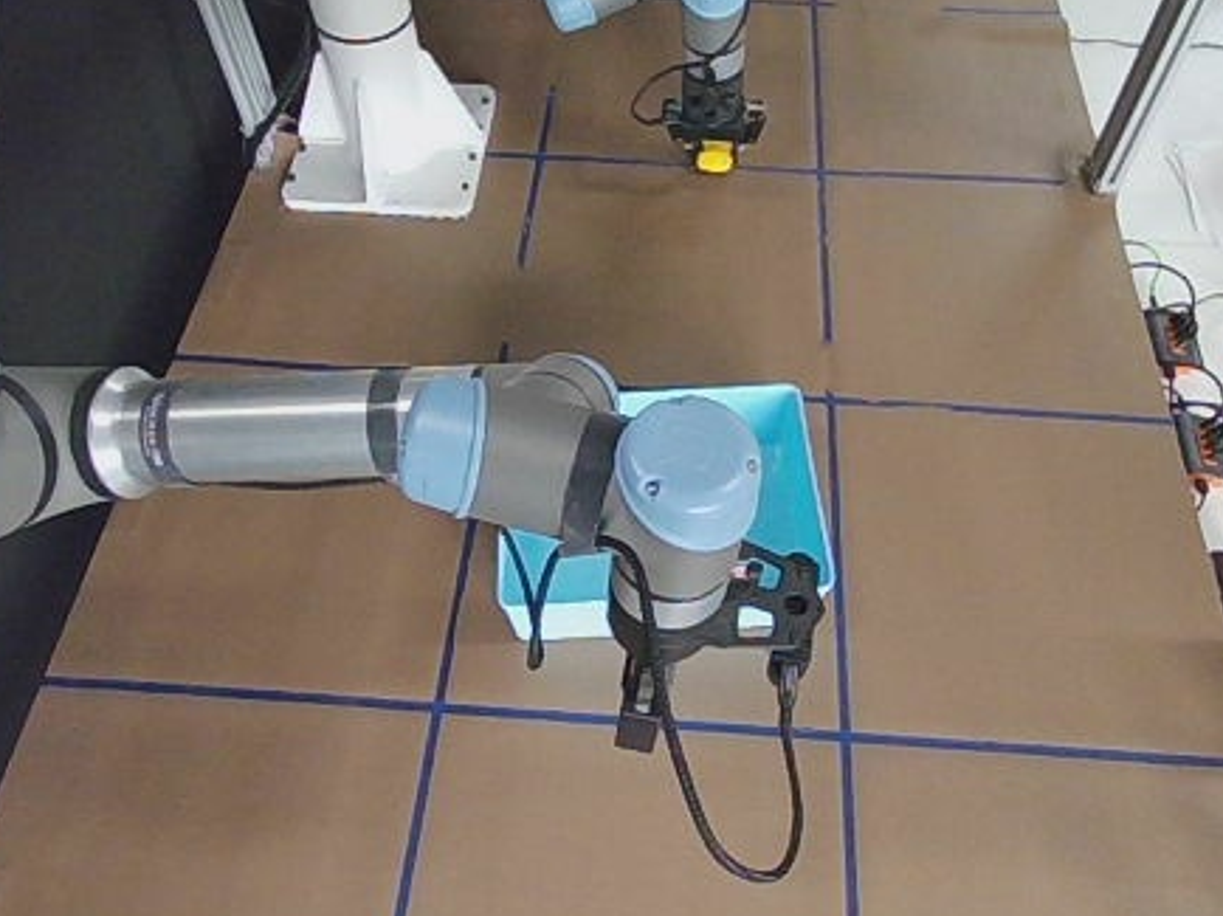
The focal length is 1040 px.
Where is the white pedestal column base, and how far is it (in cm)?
(381, 125), 137.3 cm
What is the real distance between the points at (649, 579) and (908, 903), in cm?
53.3
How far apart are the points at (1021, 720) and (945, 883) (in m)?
0.18
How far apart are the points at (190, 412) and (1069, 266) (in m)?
1.11
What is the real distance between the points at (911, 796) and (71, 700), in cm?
82.1
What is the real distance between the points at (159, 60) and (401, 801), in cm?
101.2
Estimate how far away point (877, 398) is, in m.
1.24
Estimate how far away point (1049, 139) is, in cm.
150.9
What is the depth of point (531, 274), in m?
1.35
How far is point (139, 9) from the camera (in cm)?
130.5
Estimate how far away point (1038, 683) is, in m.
1.04
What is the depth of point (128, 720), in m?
1.01
